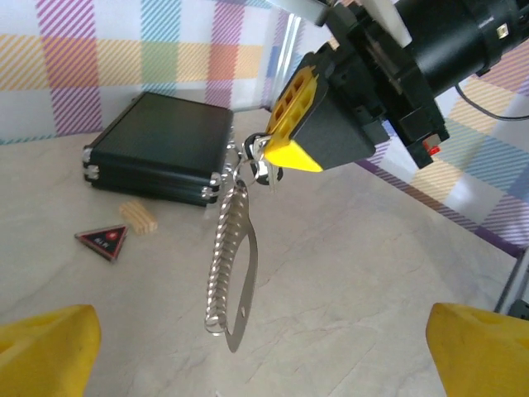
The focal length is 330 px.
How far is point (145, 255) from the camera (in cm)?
42.1
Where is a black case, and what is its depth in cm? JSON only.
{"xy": [162, 150], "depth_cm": 51.5}
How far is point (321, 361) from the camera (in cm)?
35.6
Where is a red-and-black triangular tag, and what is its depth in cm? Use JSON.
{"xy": [105, 241], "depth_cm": 41.6}
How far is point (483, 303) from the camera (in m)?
0.489
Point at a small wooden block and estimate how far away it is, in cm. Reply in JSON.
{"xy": [142, 221], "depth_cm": 45.2}
